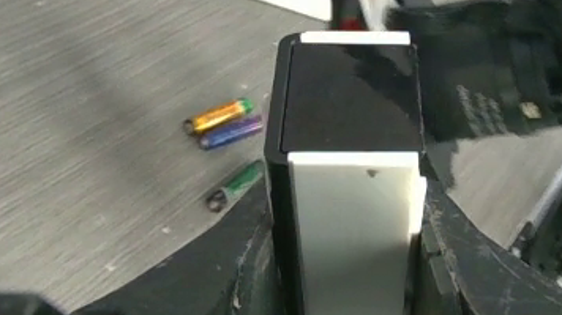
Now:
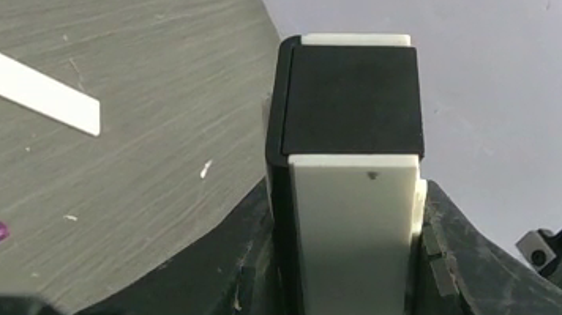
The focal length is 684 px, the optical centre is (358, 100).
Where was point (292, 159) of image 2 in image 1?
moved
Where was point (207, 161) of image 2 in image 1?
hidden
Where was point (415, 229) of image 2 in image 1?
on the gripper
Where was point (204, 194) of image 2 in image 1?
hidden
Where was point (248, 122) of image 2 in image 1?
out of view
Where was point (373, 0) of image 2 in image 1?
out of view
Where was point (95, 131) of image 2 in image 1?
hidden
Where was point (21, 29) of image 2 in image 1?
out of view
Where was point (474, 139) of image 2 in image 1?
out of view
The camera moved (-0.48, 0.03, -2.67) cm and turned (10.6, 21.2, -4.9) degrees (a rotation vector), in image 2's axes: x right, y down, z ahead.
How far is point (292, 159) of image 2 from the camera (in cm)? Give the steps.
Same point in image 1: it moved, so can't triangulate
Estimated depth ≈ 9.6 cm
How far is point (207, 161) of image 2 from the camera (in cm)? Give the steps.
Same point in image 1: hidden, so can't triangulate
Estimated depth ≈ 59.8 cm
